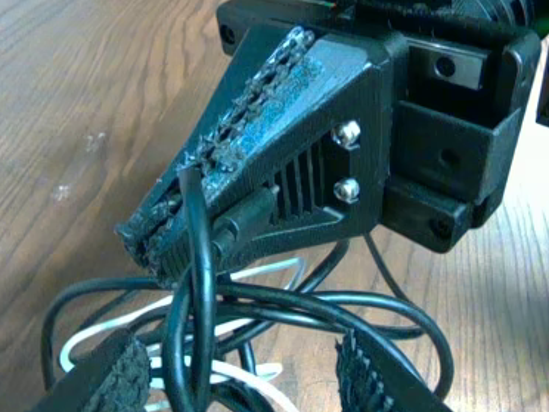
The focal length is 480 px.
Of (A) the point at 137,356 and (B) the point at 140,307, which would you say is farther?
(B) the point at 140,307

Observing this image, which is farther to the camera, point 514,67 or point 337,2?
point 337,2

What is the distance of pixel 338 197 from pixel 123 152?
334 mm

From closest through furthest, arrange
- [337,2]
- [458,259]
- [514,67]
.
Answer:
[514,67] → [337,2] → [458,259]

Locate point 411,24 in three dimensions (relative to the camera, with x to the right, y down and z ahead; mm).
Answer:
(39, -53, 140)

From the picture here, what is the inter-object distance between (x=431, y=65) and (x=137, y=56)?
45.3 cm

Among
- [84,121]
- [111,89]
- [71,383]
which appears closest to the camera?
[71,383]

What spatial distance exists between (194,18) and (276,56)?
490 millimetres

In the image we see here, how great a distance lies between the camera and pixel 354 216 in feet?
0.494

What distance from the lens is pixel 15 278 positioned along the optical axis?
0.351m

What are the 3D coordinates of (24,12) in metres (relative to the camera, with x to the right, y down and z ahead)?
(-0.305, -0.236, 0.555)

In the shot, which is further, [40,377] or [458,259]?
[458,259]

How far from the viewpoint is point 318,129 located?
0.127 m

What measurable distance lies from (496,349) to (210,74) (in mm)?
372

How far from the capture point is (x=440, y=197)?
15.0 centimetres

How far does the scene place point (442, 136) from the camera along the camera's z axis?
0.460 feet

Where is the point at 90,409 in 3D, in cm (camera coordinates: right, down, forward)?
(-2.7, 2.9, 6.8)

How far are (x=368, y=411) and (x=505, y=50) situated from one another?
95 millimetres

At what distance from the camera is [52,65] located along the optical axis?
500 mm

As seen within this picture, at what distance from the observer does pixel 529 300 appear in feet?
1.269

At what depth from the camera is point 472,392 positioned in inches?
13.34

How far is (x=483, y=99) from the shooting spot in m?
0.133

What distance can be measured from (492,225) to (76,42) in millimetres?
474
